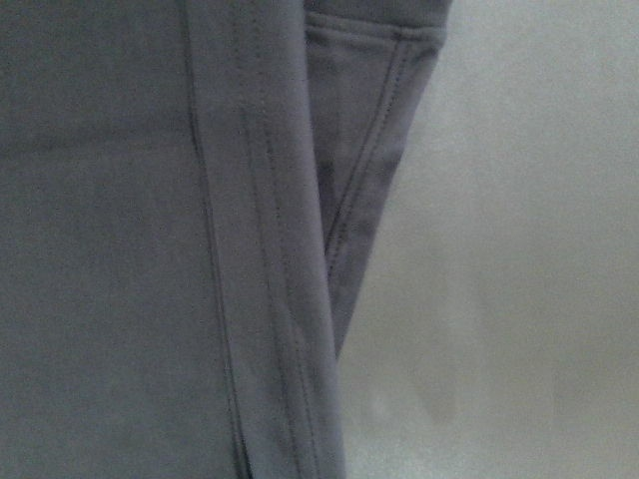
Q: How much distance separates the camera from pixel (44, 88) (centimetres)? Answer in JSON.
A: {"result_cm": 13.5}
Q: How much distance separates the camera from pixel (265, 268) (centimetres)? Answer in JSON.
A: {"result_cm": 14.4}
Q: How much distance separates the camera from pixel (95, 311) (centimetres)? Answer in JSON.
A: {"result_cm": 14.0}
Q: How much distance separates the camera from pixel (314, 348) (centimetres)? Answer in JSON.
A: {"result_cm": 14.7}
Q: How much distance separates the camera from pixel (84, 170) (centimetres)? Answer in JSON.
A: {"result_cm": 13.7}
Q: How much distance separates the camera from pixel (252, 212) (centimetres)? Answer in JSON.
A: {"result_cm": 14.2}
